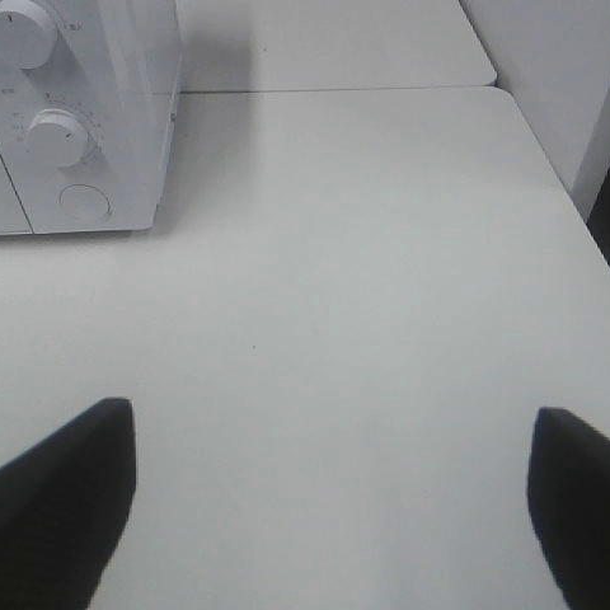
How big a vertical shift, in the tool frame, aims the gripper at the microwave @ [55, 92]? Use a full sentence.
To line the gripper up with the microwave in its own frame, it must move 3.8 centimetres up.
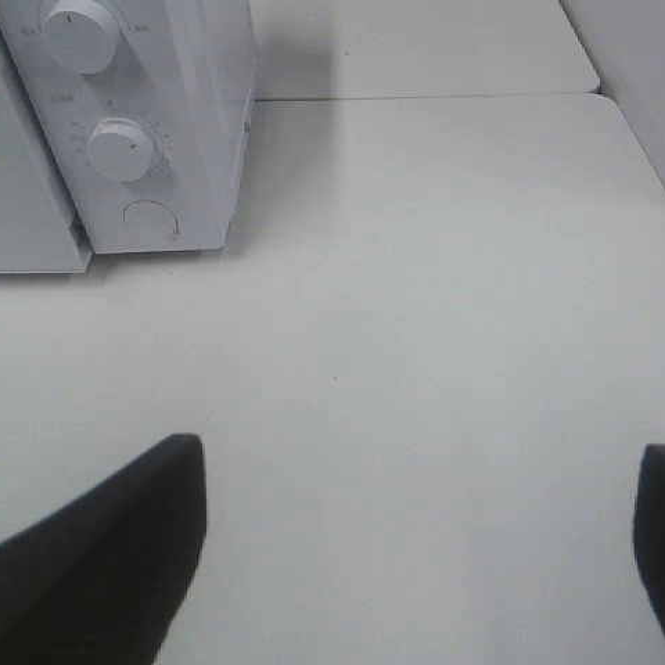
How big a vertical shift, in the tool frame, aims the gripper at the round button @ [121, 151]? Use a full sentence.
To line the gripper up with the round button @ [121, 151] in its own frame, it must move 0.8 centimetres up.
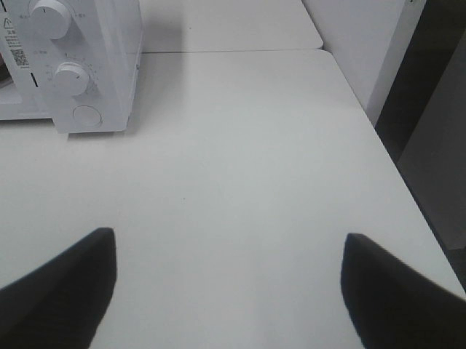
How big a vertical shift, in the tool frame, aims the gripper at the microwave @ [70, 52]? Use a full sentence.
To line the gripper up with the microwave in its own frame, it must move 3.8 centimetres up.
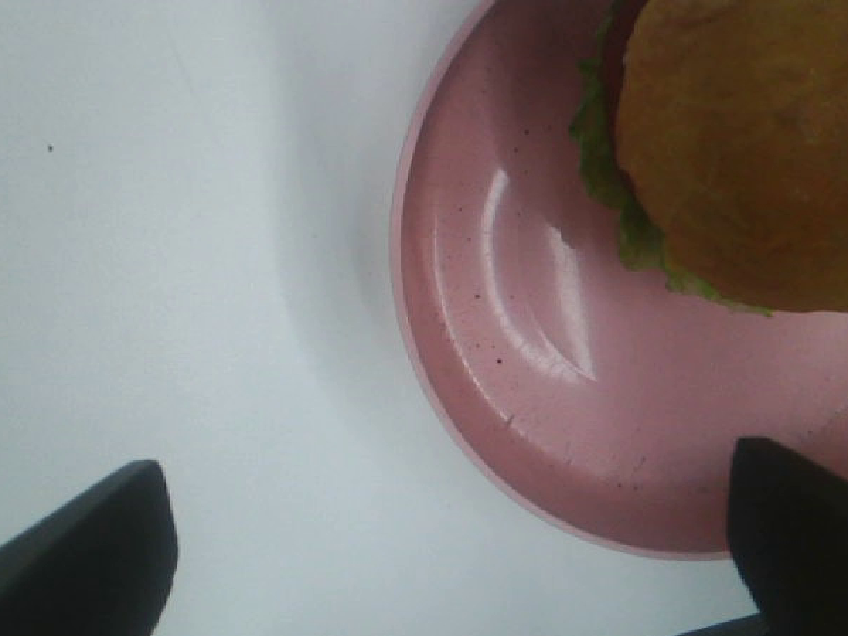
How big a vertical shift, in the tool frame, aims the gripper at the burger? Use a full sentence.
To line the gripper up with the burger in its own frame, it must move 5.6 centimetres up.
